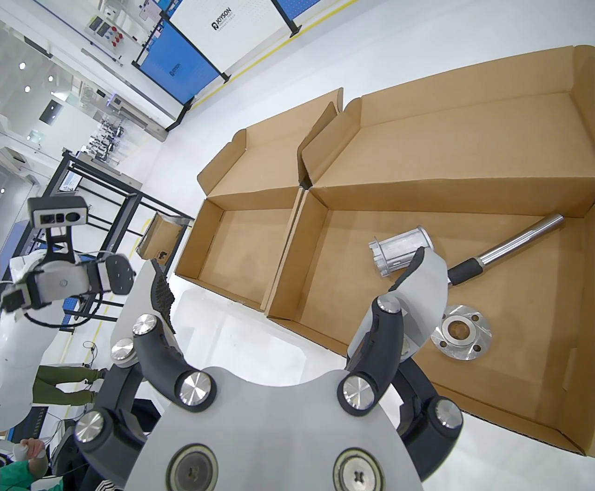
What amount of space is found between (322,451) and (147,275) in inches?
3.91

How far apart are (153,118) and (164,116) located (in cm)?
21.2

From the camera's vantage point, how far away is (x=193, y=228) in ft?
1.846

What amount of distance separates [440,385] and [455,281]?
0.365 feet

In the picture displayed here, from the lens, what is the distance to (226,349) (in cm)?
43.2

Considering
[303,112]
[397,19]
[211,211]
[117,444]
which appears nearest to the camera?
[117,444]

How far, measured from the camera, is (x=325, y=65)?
5.949 ft

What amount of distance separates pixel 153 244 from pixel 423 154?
5.064 feet

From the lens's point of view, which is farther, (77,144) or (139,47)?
(77,144)

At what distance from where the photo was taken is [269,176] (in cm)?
46.6

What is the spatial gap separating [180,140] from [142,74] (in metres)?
1.158

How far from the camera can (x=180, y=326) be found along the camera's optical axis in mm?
551

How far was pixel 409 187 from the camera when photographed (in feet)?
0.872

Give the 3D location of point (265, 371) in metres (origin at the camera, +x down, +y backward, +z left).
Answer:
(0.221, -0.364, 0.035)

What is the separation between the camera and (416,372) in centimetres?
7.8

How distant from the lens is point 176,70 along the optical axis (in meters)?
3.266

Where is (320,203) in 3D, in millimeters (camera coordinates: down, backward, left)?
(-59, -382, -57)

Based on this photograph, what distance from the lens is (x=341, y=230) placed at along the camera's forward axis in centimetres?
36.9

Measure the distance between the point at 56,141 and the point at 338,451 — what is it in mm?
5977

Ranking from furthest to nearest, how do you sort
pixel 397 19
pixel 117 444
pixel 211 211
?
1. pixel 397 19
2. pixel 211 211
3. pixel 117 444

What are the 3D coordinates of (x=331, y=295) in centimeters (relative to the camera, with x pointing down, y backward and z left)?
(8.9, -33.9, -6.7)

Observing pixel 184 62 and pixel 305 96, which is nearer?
pixel 305 96

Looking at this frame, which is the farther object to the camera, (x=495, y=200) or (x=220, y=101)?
(x=220, y=101)
